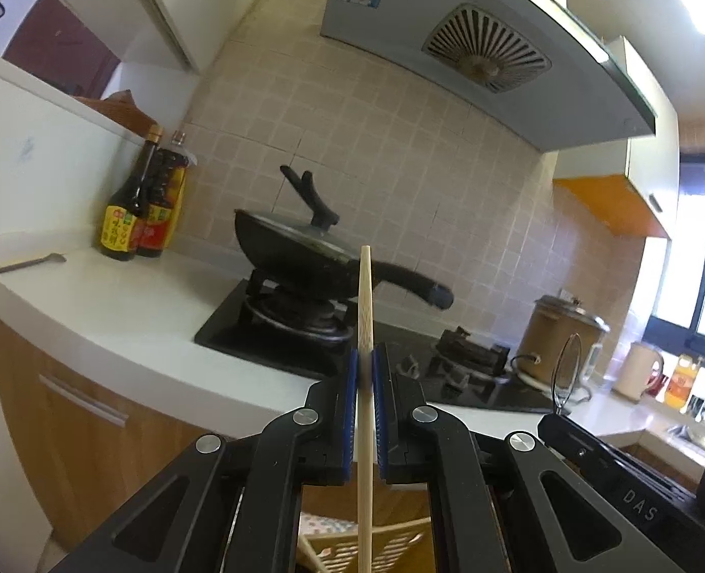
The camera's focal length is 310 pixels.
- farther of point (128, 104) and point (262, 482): Point (128, 104).
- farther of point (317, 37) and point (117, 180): Point (317, 37).
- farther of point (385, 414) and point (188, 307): Point (188, 307).
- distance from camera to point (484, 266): 97.0 cm.
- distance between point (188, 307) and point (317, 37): 84.5 cm.
